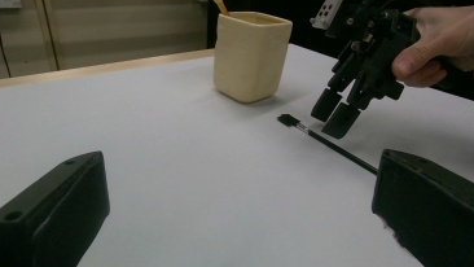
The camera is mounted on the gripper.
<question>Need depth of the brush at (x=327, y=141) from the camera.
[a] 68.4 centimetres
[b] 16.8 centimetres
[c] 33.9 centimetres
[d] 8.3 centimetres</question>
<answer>[c]</answer>
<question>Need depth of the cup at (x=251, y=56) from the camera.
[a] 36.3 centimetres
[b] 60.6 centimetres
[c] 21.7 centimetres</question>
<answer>[a]</answer>
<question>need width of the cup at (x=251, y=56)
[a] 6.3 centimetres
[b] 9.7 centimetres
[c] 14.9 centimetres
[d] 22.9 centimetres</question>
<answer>[b]</answer>
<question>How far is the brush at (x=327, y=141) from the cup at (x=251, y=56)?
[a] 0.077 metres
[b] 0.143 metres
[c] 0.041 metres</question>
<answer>[b]</answer>
